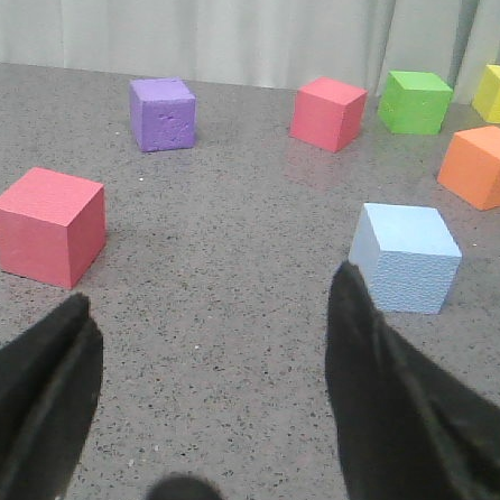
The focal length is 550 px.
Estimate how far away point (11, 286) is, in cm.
41.4
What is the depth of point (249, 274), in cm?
44.7
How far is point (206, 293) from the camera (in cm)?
42.4
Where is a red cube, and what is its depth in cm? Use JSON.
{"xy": [48, 224], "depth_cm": 38.4}
